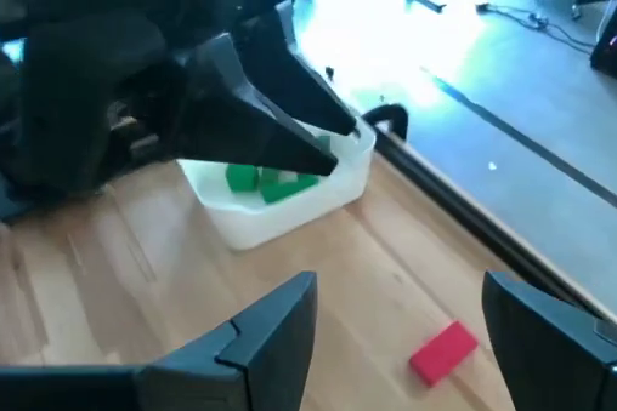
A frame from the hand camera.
Rotating the picture 90 degrees counterclockwise, which would sit farther right, the red block at x=439, y=357 or the green bar block at x=242, y=175?
Answer:
the red block
Would choosing the red block at x=439, y=357 be an error if the request was for whichever of the red block at x=439, y=357 and the green bar block at x=242, y=175 is further right in the image?
Answer:
no
Suppose each object is pasted where the other one was. Is the green bar block at x=242, y=175 now to the left or right of the red block at x=439, y=357?
Answer:
right
